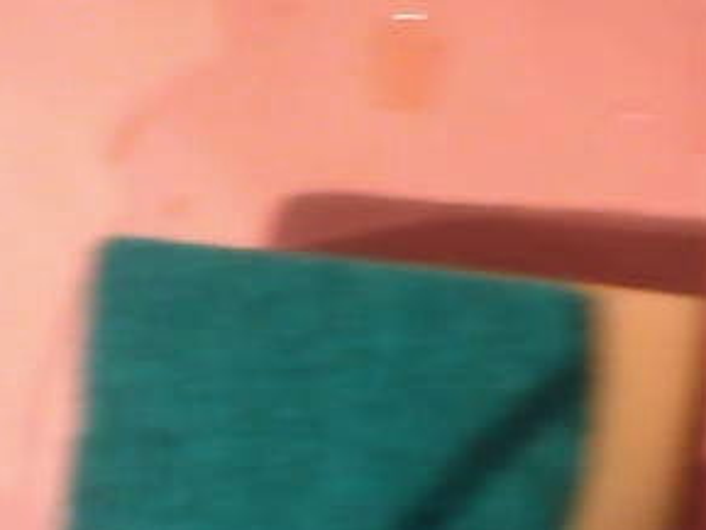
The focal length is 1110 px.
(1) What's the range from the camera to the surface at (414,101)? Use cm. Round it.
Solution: The camera is 15cm from the surface at (414,101).
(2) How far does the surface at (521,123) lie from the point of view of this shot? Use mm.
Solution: It's roughly 137mm from the lens.
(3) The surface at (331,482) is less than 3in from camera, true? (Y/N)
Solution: N
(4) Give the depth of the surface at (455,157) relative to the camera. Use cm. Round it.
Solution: 14cm from the camera.
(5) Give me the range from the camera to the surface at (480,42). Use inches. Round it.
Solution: 6in.
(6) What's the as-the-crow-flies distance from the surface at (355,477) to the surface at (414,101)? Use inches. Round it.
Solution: My estimate is 2in.
